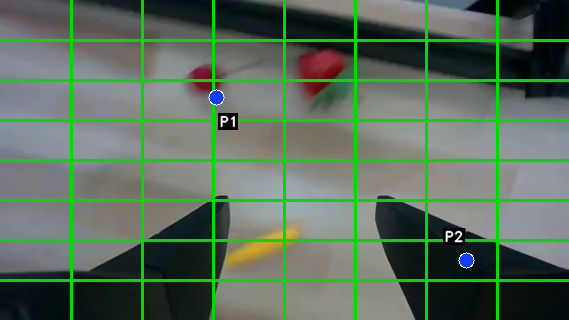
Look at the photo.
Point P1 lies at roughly 22 cm from the camera.
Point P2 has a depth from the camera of 7 cm.
